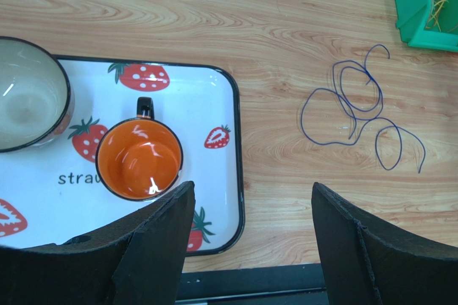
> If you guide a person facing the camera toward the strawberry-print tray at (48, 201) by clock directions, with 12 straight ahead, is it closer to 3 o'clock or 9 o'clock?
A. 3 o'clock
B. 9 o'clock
A
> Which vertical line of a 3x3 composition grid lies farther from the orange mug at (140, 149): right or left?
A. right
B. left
A
